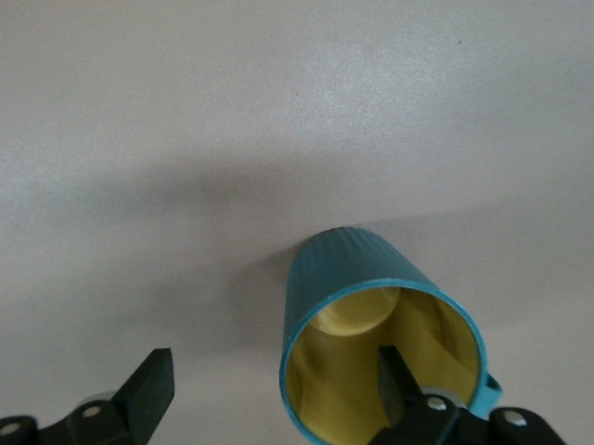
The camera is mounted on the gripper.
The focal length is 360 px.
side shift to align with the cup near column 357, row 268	right: 3.6 centimeters
